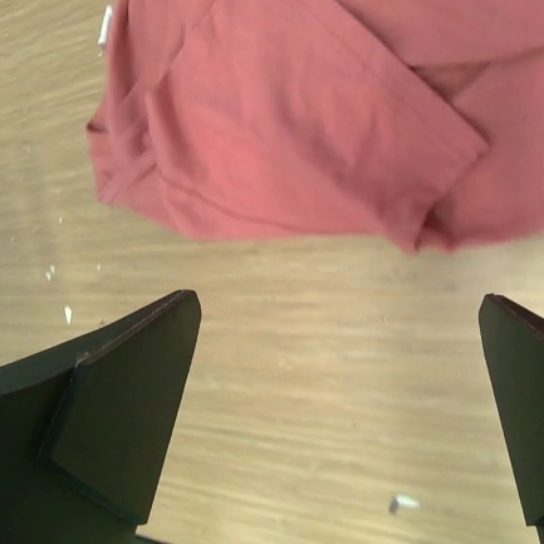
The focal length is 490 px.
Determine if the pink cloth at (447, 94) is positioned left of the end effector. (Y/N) N
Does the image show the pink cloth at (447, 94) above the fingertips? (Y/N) Y
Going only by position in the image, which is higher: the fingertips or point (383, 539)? The fingertips
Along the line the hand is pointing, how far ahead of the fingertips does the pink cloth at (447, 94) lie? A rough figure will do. About 16 centimeters
